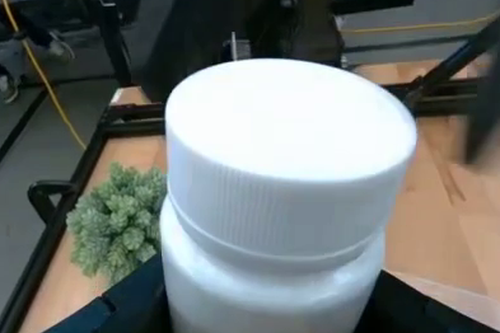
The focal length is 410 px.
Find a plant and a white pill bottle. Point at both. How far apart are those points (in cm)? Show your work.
Plant: pixel (115, 214), depth ≈ 41.4 cm
White pill bottle: pixel (293, 134), depth ≈ 5.9 cm
Offset in the image plane ≈ 11.6 cm
Depth offset = 41.4 − 5.9 = 35.5 cm
Distance = √(offset in the image plane² + depth offset²) = √(11.6² + 35.5²) = 37.3 cm
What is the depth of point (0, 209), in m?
2.011
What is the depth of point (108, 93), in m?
2.676
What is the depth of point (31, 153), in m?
2.325
